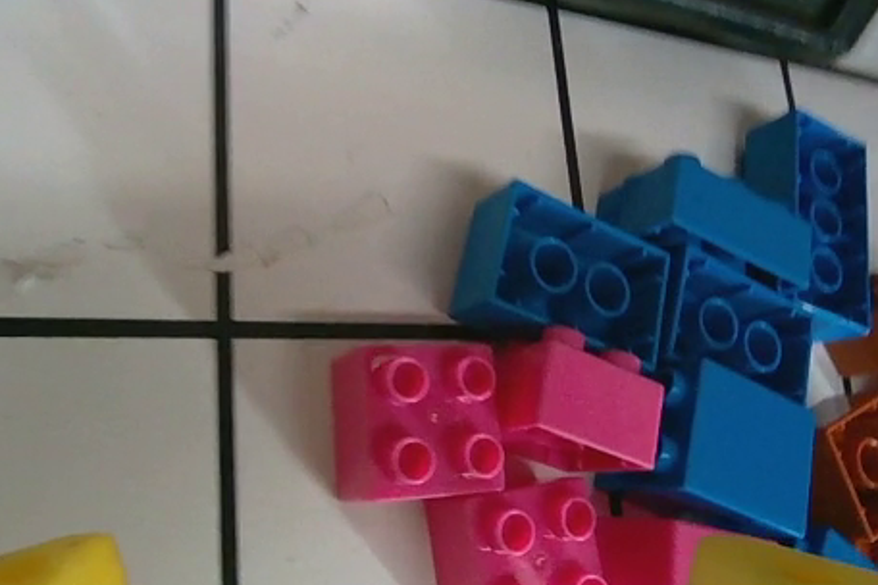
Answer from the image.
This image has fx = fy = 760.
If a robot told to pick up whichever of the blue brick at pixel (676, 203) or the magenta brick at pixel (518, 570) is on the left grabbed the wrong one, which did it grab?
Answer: the blue brick
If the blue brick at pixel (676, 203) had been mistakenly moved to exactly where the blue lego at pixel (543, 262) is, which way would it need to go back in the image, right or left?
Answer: right
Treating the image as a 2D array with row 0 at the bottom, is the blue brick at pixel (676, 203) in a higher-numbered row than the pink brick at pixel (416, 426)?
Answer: yes
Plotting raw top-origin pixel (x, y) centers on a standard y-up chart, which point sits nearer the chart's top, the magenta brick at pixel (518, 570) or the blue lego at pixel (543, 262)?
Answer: the magenta brick
